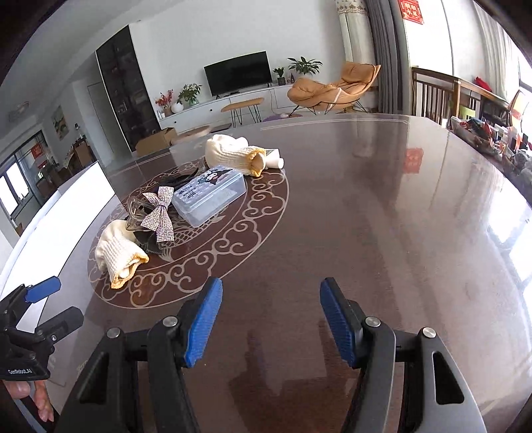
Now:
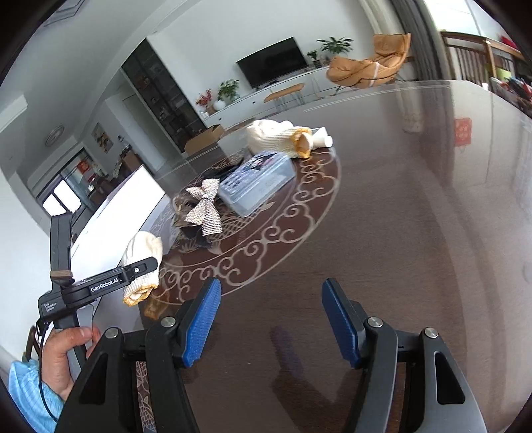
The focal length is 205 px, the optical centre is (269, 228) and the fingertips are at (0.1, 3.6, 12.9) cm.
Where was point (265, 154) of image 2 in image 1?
[221, 169]
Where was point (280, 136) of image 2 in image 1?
[237, 154]
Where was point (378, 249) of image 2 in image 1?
[321, 265]
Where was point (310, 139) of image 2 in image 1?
[264, 159]
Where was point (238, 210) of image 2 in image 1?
[190, 220]
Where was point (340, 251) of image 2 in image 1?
[286, 266]
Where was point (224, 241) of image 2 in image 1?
[175, 249]
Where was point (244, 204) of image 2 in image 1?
[197, 215]
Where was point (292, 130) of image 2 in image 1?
[249, 149]
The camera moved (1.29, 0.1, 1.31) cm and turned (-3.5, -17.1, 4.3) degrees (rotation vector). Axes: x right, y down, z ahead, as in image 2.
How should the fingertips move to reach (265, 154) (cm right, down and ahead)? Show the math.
Same point in image 1: (221, 169)
Lens distortion: too large to triangulate
Depth ≈ 25.9 cm
Right of the camera ≈ -0.5 cm
Down from the camera ≈ -9.8 cm
Offset = (right, down, depth) − fingertips = (-0.5, -9.8, 25.9) − (0.1, 3.6, 12.9) = (-0.6, -13.4, 13.0) cm
If I closed now, would that point be between the fingertips? no
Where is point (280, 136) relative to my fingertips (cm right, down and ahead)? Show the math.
Same point in image 1: (237, 154)
Lens distortion: too large to triangulate
Depth ≈ 25.8 cm
Right of the camera ≈ 1.5 cm
Down from the camera ≈ -12.5 cm
Offset = (right, down, depth) − fingertips = (1.5, -12.5, 25.8) − (0.1, 3.6, 12.9) = (1.4, -16.1, 12.9) cm
If I closed now, would that point be between the fingertips? no
